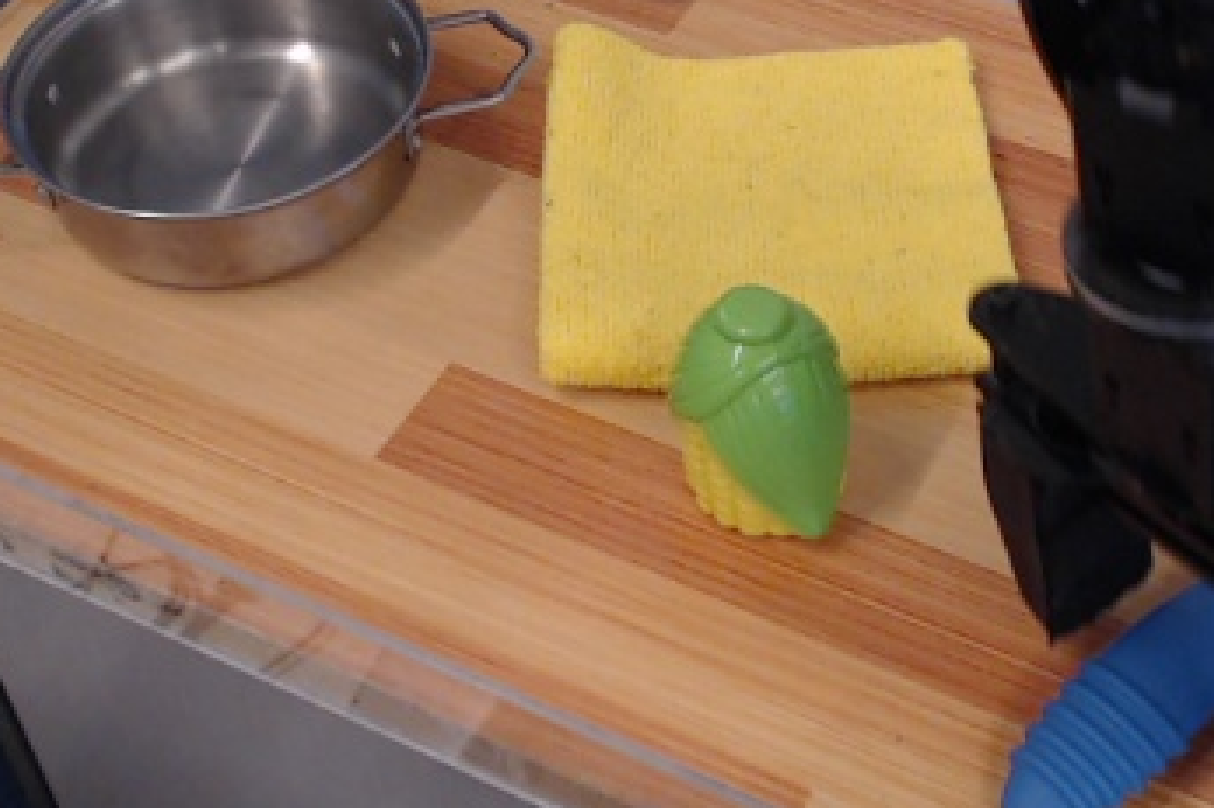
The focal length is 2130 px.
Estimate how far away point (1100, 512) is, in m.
0.386
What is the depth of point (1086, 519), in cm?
38.5
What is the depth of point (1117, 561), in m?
0.398
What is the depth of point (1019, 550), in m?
0.389
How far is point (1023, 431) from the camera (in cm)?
37.0
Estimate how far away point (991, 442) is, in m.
0.373
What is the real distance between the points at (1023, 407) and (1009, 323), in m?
0.016
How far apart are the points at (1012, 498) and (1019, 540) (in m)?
0.012
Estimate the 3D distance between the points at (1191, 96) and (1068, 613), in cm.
14.3
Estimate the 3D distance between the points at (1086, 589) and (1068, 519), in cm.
2.3
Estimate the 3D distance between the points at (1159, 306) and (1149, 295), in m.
0.003
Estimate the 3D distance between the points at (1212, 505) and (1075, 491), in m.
0.050
